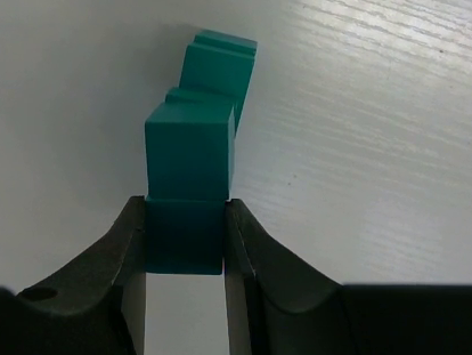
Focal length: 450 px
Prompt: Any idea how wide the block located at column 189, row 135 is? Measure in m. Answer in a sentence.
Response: A grasp on the block located at column 189, row 135 requires a jaw opening of about 0.026 m.

